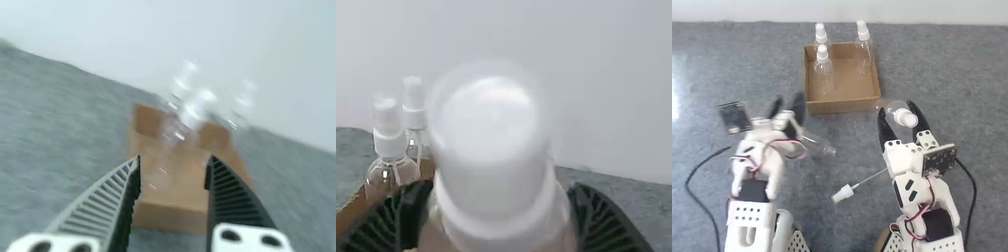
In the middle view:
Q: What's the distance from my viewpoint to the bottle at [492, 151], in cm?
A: It's 9.0 centimetres away.
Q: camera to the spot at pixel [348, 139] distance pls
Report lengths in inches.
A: Close to 22.3 inches.
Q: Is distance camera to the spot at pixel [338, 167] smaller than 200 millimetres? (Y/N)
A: N
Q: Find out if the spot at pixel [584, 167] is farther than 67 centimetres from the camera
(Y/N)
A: N
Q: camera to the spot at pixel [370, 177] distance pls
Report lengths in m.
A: It's 0.327 metres away.
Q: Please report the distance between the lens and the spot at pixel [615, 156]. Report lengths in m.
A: Estimated at 0.505 metres.
